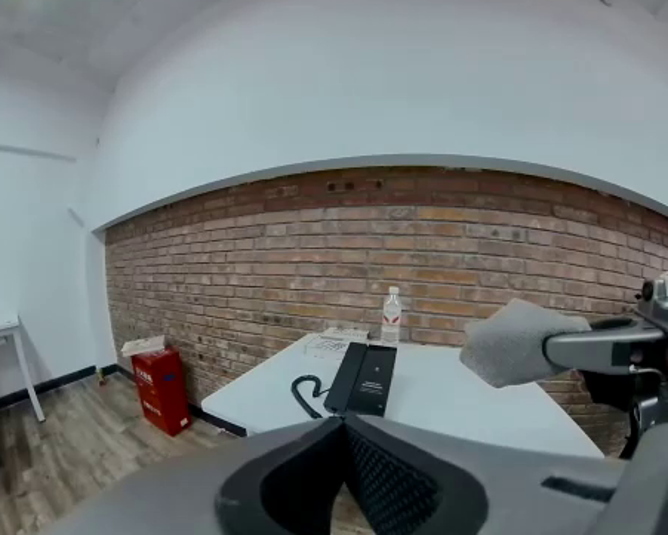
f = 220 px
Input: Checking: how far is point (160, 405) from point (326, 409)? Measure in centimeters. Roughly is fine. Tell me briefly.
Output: Approximately 131cm.
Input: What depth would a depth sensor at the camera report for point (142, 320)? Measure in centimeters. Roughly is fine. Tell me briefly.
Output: Roughly 141cm from the viewpoint.
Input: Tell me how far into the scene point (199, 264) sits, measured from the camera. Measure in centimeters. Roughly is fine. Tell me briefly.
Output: Approximately 118cm.
